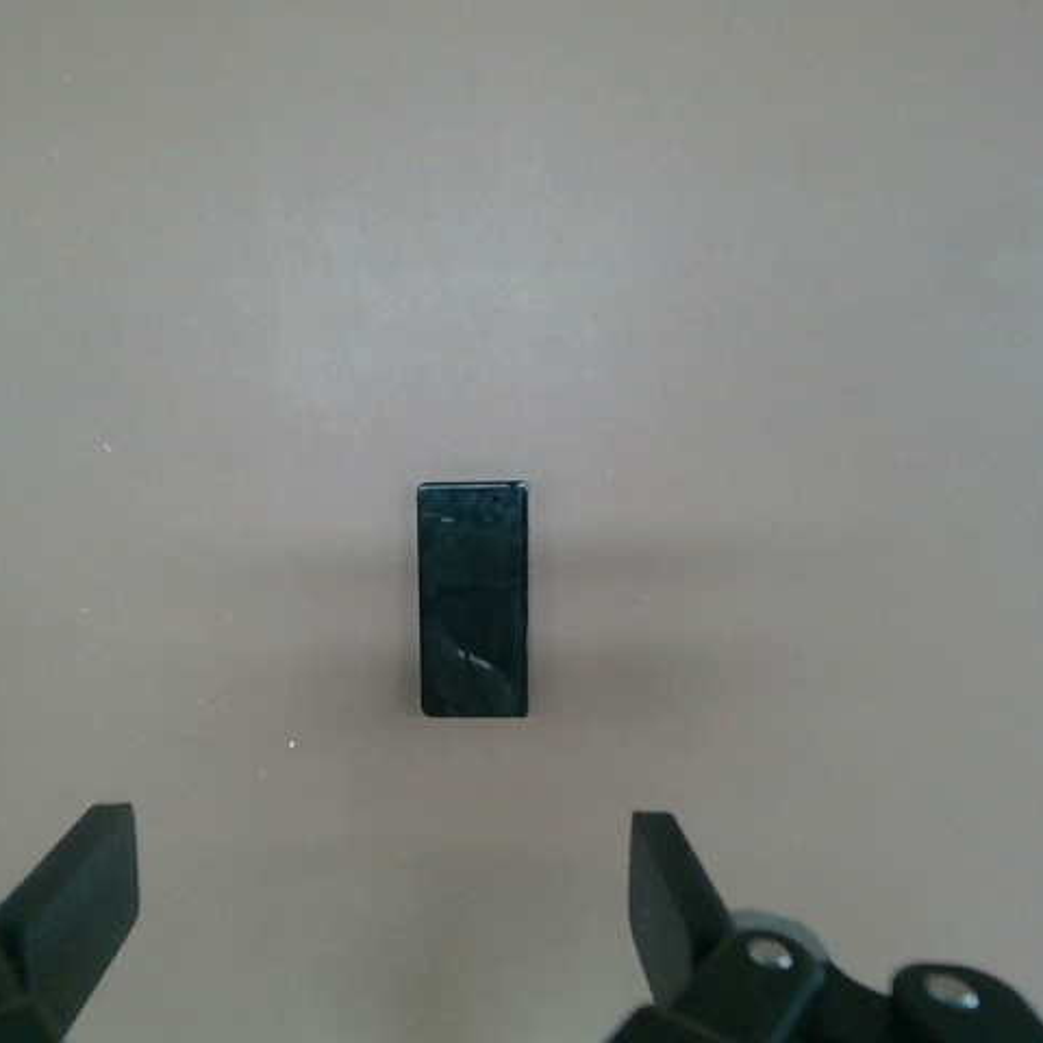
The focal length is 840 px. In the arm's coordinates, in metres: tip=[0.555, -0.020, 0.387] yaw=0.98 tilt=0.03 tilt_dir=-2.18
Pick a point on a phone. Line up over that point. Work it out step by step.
Phone: at (472, 522)
Spot straight below the gripper: (444, 548)
Gap right in the image ≈ 0.018 m
Gap up in the image ≈ 0.017 m
Image right, in the arm's axes = (cos(yaw), sin(yaw)) = (cos(0.98), sin(0.98)) = (0.557, 0.830)
Image up, in the arm's axes = (-sin(yaw), cos(yaw)) = (-0.830, 0.557)
Move = gap right * image right + gap up * image up = 0.018 * (0.557, 0.830) + 0.017 * (-0.830, 0.557) = (-0.004, 0.024) m
Target = tip + move = (0.555, -0.020) + (-0.004, 0.024) = (0.551, 0.004) m
Distance to move = sqrt((-0.004)^2 + 0.024^2) = 0.024 m
Lined up before moving (within 0.02 m)? 0.024 >= 0.02, so no
